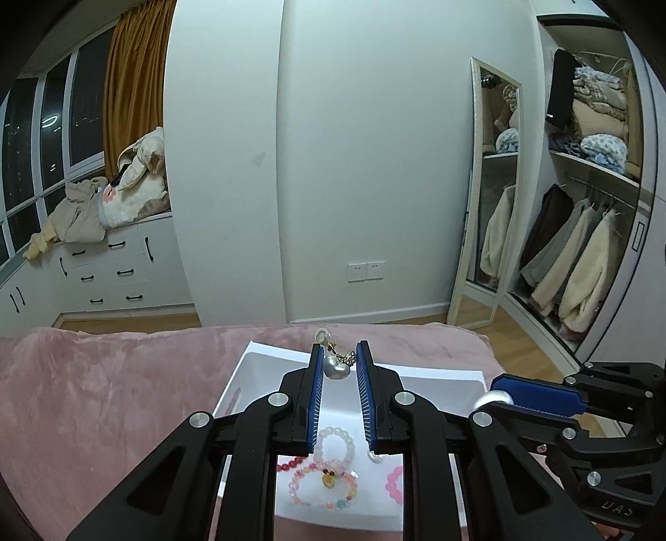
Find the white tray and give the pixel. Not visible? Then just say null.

<437, 385>

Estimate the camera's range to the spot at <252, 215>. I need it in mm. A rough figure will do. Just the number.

804

